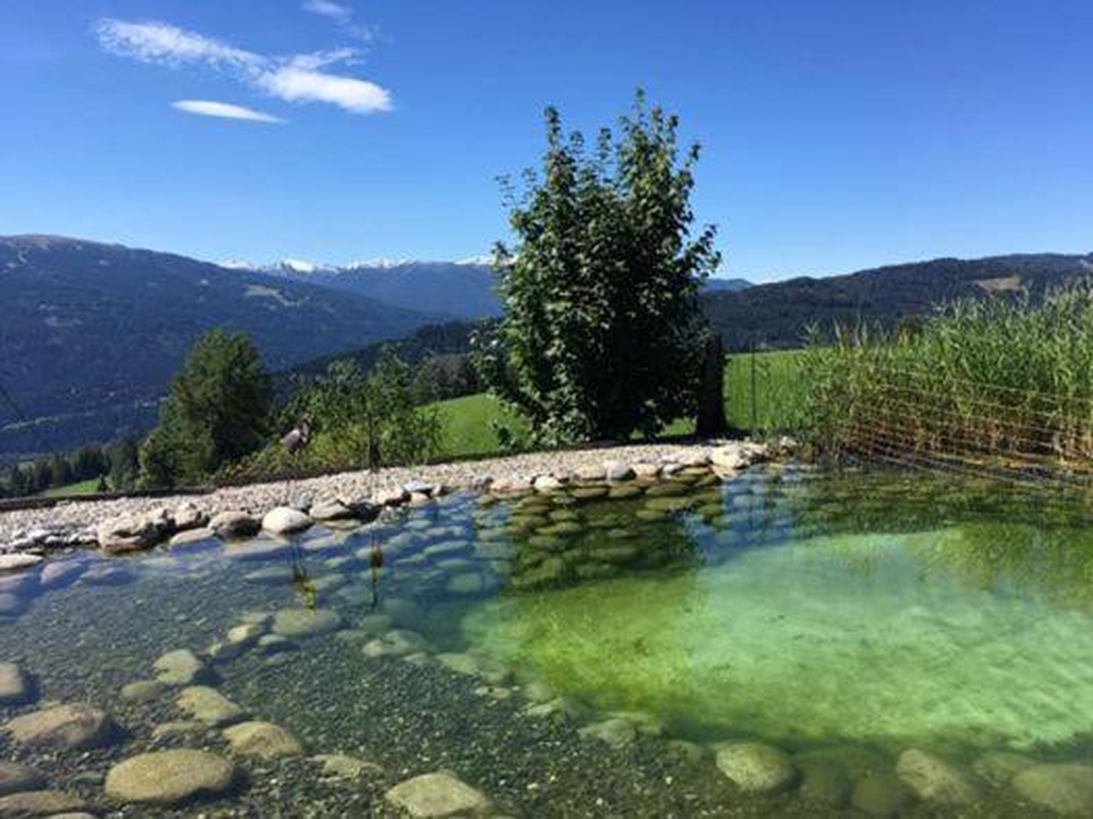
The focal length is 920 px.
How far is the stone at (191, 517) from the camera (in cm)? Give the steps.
Edges: (172, 517), (207, 517)
Physical size ≈ 31.2 cm
Size in the image = 207 - 172 = 35 px
Distance from the camera = focal length × physical size / size in the image = 920 × 31.2 / 35 = 820.1 cm
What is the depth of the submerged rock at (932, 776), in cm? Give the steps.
Edges: (897, 760), (976, 800)
Physical size ≈ 34.1 cm
Size in the image = √((976 - 897)² + (800 - 760)²) = 89 px
Distance from the camera = focal length × physical size / size in the image = 920 × 34.1 / 89 = 352.5 cm
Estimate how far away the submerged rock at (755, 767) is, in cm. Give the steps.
Edges: (715, 766), (794, 766)
Physical size ≈ 31.7 cm
Size in the image = 794 - 715 = 79 px
Distance from the camera = focal length × physical size / size in the image = 920 × 31.7 / 79 = 369.2 cm
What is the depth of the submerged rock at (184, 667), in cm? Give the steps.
Edges: (152, 668), (209, 668)
Physical size ≈ 30.5 cm
Size in the image = 209 - 152 = 57 px
Distance from the camera = focal length × physical size / size in the image = 920 × 30.5 / 57 = 492.3 cm
